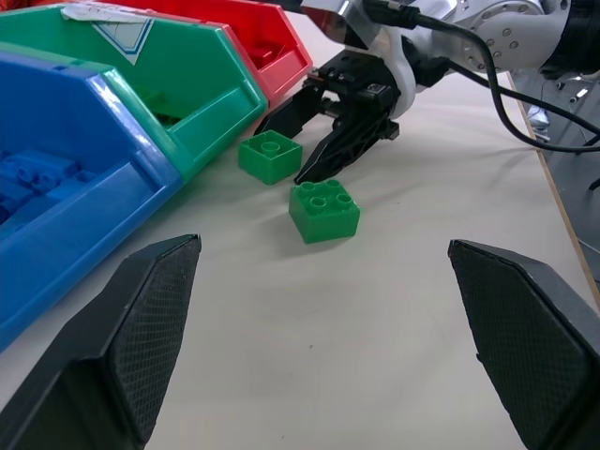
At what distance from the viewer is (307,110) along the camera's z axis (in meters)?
0.297

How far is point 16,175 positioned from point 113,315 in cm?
18.3

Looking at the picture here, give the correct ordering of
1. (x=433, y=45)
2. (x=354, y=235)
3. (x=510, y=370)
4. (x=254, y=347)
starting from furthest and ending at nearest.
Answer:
(x=433, y=45), (x=354, y=235), (x=254, y=347), (x=510, y=370)

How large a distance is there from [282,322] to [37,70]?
0.162m

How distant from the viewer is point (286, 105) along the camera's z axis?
286mm

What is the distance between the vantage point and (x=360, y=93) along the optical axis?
25.7 cm

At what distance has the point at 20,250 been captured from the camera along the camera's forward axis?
128mm

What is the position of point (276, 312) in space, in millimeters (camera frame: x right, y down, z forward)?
(-12, 39, 170)

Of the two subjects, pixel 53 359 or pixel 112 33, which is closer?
pixel 53 359

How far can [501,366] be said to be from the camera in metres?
0.080

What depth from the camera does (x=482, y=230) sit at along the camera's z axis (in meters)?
0.231

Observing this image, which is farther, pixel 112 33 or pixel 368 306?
pixel 112 33

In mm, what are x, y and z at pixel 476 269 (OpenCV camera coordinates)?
(42, 10, 89)

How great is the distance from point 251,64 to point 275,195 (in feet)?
0.322

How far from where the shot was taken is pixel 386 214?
0.766 feet

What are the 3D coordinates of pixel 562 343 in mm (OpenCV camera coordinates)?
(45, 20, 62)

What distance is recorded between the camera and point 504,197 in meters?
0.258

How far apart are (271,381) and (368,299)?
0.063m

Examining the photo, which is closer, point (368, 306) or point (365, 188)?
point (368, 306)

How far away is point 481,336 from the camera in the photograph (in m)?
0.088

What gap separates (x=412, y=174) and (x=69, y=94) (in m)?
0.216

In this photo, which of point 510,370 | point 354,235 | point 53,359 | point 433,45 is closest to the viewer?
point 53,359

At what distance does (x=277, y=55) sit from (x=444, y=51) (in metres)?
0.141
